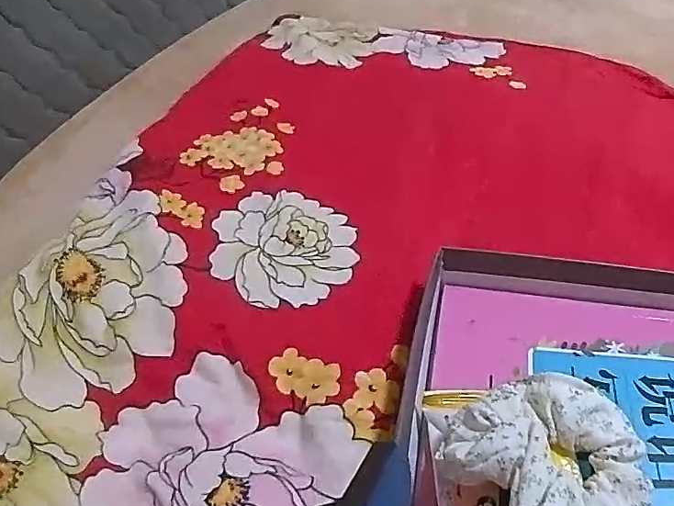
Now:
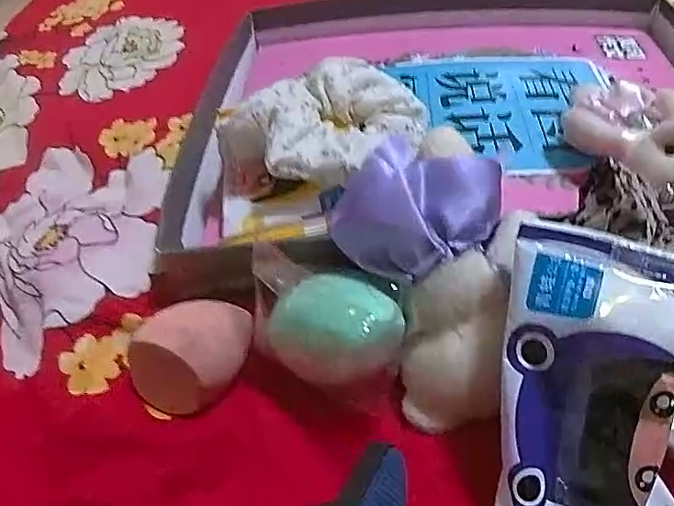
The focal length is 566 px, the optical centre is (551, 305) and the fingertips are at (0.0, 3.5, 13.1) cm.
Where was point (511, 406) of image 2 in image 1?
out of view
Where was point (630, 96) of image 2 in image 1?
out of view
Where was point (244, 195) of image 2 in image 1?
out of view
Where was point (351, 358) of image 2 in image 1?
out of view
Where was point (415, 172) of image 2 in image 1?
out of view
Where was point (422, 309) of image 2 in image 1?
out of view
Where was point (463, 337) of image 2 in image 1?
out of view
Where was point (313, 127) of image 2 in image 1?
[556, 480]
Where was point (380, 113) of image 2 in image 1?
[609, 457]
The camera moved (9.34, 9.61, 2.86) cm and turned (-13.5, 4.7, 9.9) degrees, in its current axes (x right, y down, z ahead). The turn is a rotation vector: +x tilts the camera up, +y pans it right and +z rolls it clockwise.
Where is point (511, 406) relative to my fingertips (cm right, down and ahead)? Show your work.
In image 1: out of view, so can't triangulate
Depth by eye ≈ 17.0 cm
Right of the camera = (x - centre x) · depth / focal length = (511 - 551) · 17.0 / 566 = -1.2 cm
Down from the camera = (y - centre y) · depth / focal length = (406 - 305) · 17.0 / 566 = 3.0 cm
From the fingertips = (right, down, depth) - fingertips = (-1.2, 3.0, 17.0) - (0.0, 3.5, 13.1) = (-1.2, -0.5, 3.9) cm
If I closed now, would that point be between the fingertips? no
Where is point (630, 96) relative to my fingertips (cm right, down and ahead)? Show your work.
In image 1: out of view, so can't triangulate
Depth by eye ≈ 28.1 cm
Right of the camera ≈ 4.2 cm
Down from the camera ≈ -11.0 cm
From the fingertips = (right, down, depth) - fingertips = (4.2, -11.0, 28.1) - (0.0, 3.5, 13.1) = (4.2, -14.5, 15.0) cm
If I closed now, would that point be between the fingertips? no
